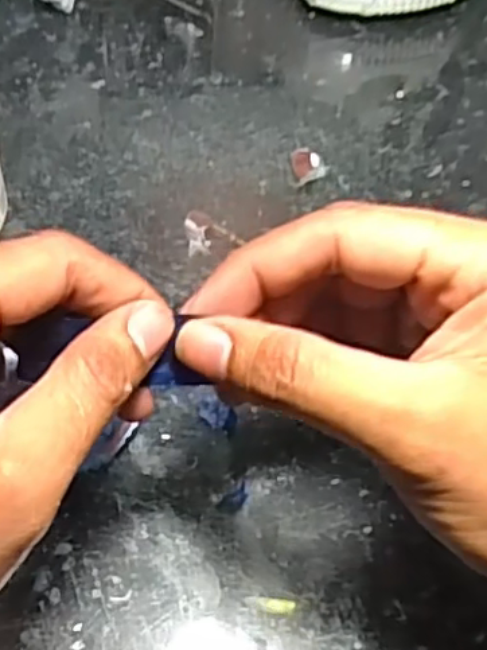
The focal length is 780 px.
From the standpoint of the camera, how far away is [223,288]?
22.0 cm

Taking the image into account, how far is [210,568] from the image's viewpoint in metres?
0.264

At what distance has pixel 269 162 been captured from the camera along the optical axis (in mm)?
413

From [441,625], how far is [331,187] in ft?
0.708

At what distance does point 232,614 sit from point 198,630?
0.042 feet

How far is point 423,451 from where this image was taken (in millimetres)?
189

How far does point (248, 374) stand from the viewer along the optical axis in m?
0.205

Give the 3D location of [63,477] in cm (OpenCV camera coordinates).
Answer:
(-4.2, 3.5, 17.7)

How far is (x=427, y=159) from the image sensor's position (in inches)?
16.42

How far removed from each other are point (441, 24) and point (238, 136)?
0.148 metres

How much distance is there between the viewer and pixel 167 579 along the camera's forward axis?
0.260 meters

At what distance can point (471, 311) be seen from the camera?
0.203 metres

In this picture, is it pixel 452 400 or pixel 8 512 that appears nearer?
pixel 8 512

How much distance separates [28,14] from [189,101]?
0.421 feet

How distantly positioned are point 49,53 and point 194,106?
0.313 ft

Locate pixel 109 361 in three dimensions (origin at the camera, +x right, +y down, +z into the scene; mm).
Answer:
(-33, 9, 194)

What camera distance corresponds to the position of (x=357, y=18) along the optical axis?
490mm

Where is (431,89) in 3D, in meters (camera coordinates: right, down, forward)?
(0.094, -0.116, 0.455)

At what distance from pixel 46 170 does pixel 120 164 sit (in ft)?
0.120
